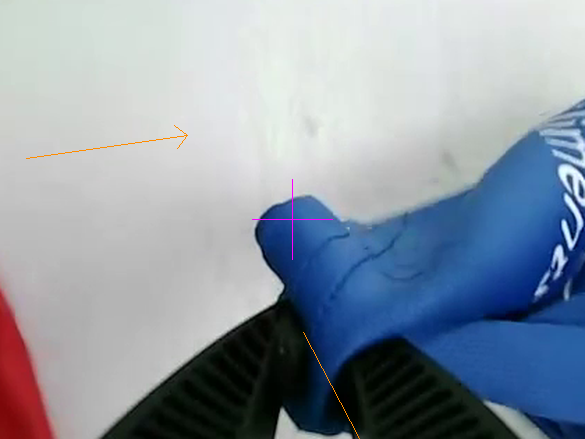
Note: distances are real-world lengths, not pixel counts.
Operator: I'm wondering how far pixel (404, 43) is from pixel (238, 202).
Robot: about 10.5 cm
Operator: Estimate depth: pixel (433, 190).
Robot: about 26.5 cm
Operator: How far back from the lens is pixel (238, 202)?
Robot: about 28.9 cm
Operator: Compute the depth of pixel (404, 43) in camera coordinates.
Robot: about 28.8 cm
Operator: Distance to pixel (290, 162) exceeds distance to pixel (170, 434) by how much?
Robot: about 19.4 cm
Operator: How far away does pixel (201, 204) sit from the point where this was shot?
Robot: about 29.3 cm
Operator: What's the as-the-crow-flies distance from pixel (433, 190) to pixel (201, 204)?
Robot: about 10.6 cm
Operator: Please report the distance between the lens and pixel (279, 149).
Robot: about 29.1 cm
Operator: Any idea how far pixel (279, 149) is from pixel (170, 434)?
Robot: about 20.7 cm
